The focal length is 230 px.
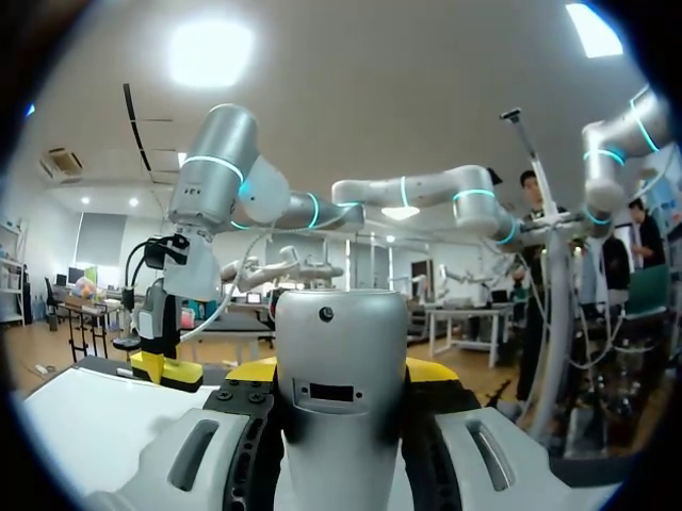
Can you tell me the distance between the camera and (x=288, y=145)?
2336mm

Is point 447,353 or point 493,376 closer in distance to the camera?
point 493,376

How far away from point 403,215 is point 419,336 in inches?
98.06

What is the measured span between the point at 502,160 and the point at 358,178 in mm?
2104

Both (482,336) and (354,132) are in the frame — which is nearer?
(354,132)

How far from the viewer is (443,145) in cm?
221.5

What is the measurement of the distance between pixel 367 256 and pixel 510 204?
3.370 m

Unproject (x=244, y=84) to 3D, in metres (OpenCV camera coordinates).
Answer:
(-0.867, -1.527, 1.322)

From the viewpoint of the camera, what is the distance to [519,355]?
2305 millimetres

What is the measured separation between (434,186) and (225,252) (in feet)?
15.326

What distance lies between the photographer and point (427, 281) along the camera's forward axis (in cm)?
519.9

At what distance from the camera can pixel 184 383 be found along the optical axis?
0.203 meters

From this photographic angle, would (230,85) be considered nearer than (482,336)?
Yes

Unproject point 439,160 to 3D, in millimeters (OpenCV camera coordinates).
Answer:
(1208, -1340, 2533)

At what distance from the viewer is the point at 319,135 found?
2199 mm

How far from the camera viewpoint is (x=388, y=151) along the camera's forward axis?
2.472 m

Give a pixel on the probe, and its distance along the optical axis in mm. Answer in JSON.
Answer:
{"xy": [341, 373], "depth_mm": 68}

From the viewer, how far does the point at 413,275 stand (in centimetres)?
525.9
